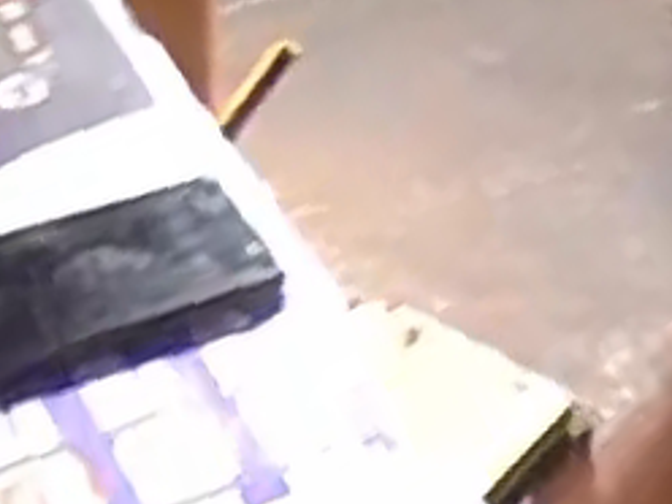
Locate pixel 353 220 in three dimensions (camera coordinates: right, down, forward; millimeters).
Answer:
(19, -34, 1794)

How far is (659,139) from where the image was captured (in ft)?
6.664

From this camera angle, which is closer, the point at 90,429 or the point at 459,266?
the point at 90,429

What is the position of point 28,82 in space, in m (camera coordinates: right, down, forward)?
(-0.142, -0.078, 0.758)

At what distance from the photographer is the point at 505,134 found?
6.535ft

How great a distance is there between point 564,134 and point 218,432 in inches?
58.07

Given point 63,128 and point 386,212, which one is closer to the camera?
point 63,128

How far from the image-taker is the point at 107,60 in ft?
2.533

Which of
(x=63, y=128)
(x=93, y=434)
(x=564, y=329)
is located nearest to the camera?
(x=93, y=434)

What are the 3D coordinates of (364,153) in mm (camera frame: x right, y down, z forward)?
(32, -112, 1868)

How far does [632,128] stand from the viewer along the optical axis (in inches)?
80.18

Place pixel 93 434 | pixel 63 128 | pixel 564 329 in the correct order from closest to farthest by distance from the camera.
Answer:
pixel 93 434 < pixel 63 128 < pixel 564 329

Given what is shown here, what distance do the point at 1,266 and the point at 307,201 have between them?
115.1 cm

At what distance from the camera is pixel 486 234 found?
1874 millimetres

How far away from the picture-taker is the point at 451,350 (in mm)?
832

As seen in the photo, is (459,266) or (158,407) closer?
(158,407)

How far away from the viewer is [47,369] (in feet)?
2.007

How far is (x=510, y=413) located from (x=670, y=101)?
134.9 centimetres

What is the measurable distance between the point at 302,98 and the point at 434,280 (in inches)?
10.51

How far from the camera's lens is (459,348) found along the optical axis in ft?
2.736

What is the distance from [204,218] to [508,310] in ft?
3.843

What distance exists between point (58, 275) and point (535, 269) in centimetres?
126.3

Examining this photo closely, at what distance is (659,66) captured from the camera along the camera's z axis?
6.891 feet
